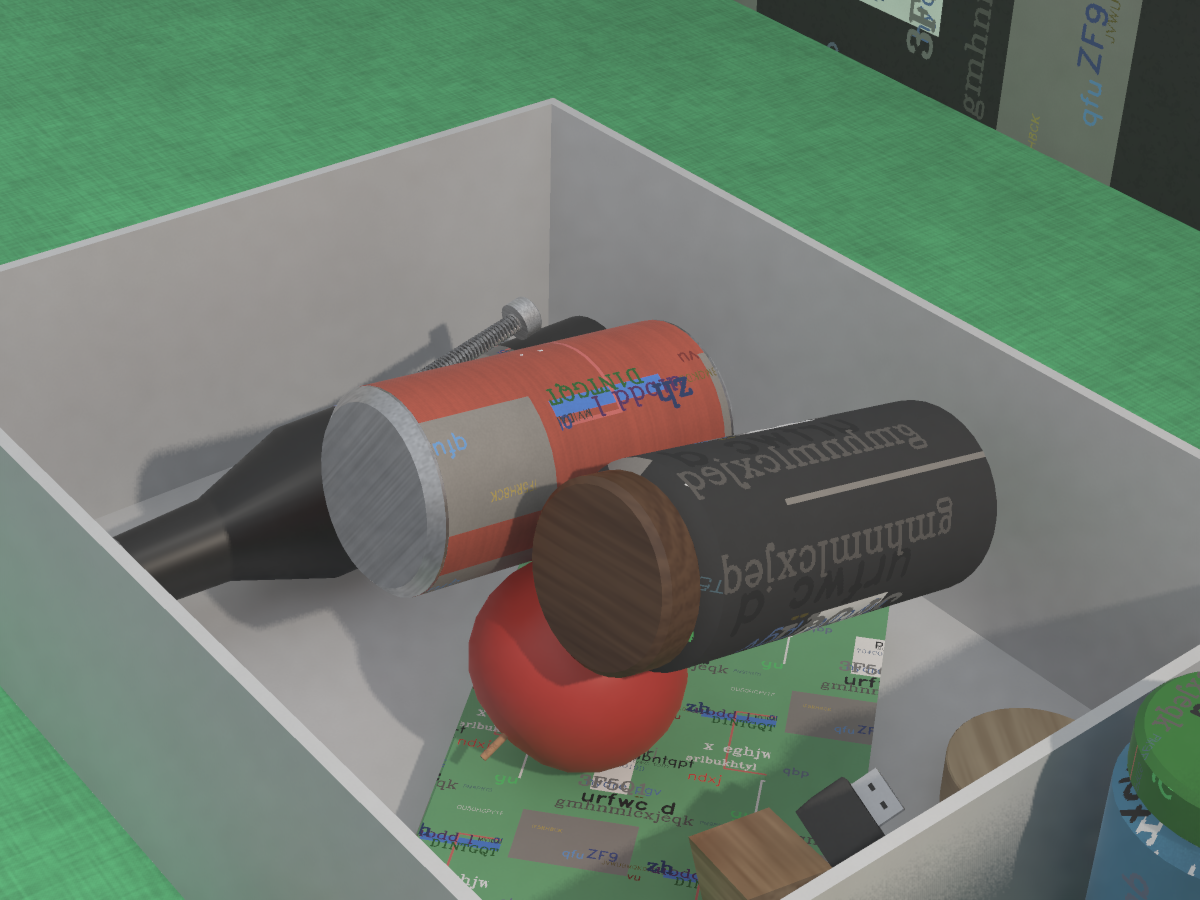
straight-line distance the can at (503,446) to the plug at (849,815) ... 5.8 inches
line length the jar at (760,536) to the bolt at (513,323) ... 9.1 inches
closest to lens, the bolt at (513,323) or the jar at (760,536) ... the jar
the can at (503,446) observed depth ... 24.5 inches
